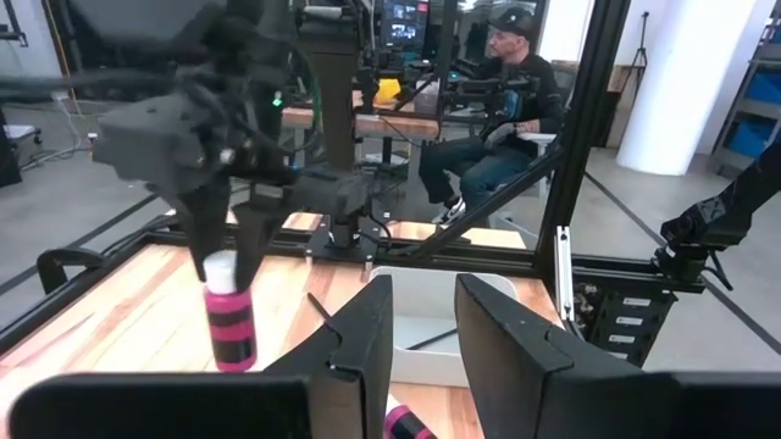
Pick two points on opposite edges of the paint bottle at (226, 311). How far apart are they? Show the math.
Physical size ≈ 3.1 cm
Endpoints: (208, 313), (251, 309)
Apparent size = √((251 - 208)² + (313 - 309)²) = 43 px
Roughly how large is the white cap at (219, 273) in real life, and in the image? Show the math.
Physical size ≈ 3.0 cm
Endpoints: (219, 251), (219, 293)
Apparent size = 293 - 251 = 42 px
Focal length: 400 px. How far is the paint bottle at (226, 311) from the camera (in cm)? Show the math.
Depth = focal length · physical size / apparent size = 400 · 3.1 / 43 = 28.8 cm
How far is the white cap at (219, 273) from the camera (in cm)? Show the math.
Depth = focal length · physical size / apparent size = 400 · 3.0 / 42 = 28.6 cm
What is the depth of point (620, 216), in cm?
316.5
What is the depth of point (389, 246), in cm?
73.7
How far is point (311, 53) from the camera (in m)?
0.48
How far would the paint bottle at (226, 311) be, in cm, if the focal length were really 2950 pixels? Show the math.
Depth = focal length · physical size / apparent size = 2950 · 3.1 / 43 = 212.7 cm
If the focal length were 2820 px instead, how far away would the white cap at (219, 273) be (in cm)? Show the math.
Depth = focal length · physical size / apparent size = 2820 · 3.0 / 42 = 201.4 cm
